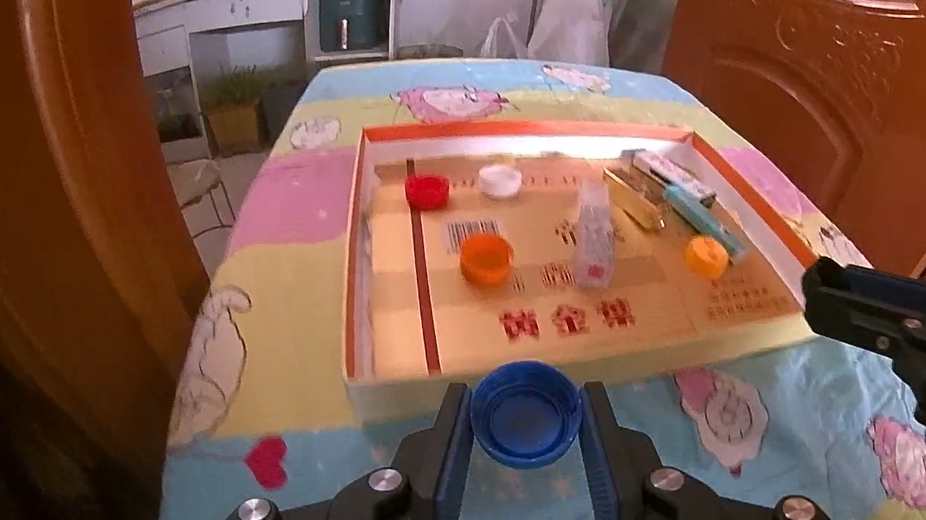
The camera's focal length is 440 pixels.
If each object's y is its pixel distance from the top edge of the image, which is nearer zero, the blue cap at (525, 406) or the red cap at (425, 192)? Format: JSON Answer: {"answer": "the red cap"}
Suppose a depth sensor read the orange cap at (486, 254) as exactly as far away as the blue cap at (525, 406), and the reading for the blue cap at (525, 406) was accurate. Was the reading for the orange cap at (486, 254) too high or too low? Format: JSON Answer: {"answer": "too low"}
